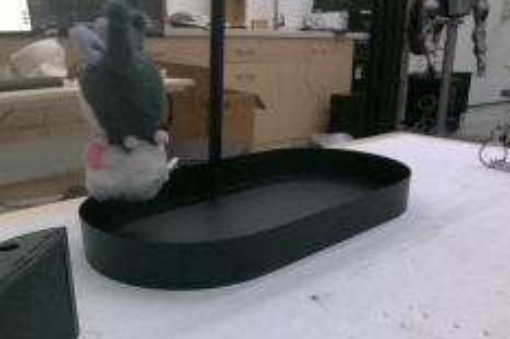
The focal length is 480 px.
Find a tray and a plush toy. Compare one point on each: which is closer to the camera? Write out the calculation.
Tray: at (248, 211), depth ≈ 39.4 cm
Plush toy: at (123, 95), depth ≈ 30.0 cm
Comparison: 30.0 < 39.4
Answer: plush toy
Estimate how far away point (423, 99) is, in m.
4.078
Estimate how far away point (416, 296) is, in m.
0.263
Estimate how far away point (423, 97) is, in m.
4.067
